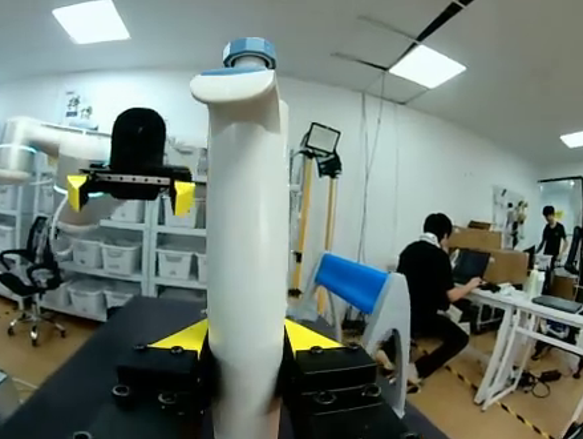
1. what is distance of the surface at (137, 55) to the camera
A rough figure will do.
7 ft from the camera.
2. Could you estimate how far the surface at (52, 357) is from the camera? A rough figure will do.
About 4 ft.
3. camera to the surface at (217, 44) distance pls
A rough figure will do.
Estimated at 7 ft.
